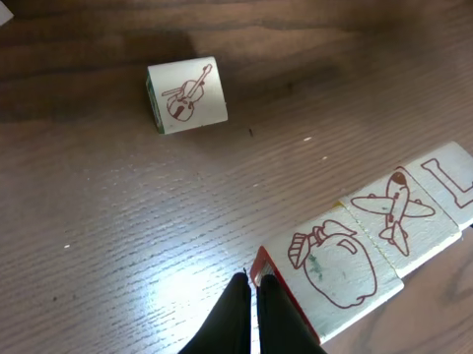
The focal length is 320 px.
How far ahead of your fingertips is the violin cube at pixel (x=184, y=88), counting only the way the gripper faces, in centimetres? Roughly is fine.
7 cm along the approach axis.
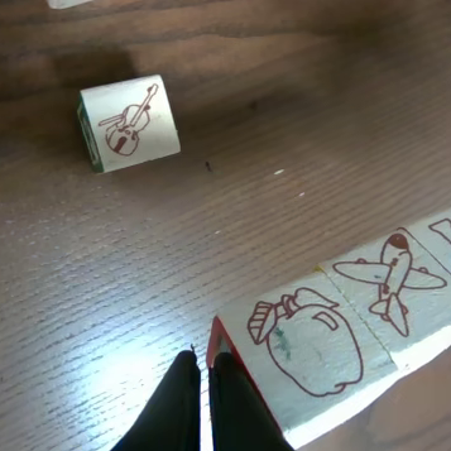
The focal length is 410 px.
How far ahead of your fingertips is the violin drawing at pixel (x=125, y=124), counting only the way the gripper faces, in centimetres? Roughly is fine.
8 cm along the approach axis.
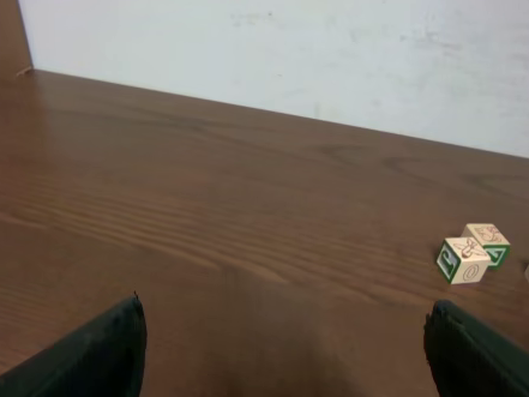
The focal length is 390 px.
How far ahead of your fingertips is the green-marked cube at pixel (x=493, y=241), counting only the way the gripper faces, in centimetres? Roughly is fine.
22 cm along the approach axis.
